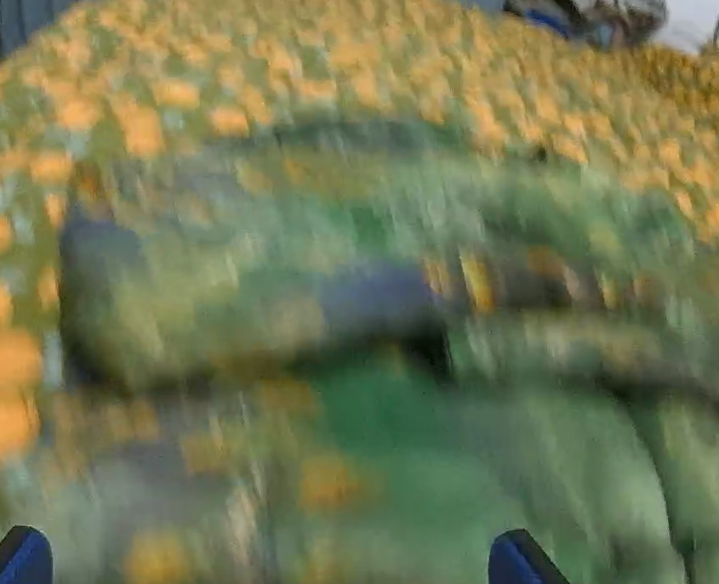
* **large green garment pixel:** (357, 348)
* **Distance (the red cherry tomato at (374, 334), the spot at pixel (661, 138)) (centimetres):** red cherry tomato not found
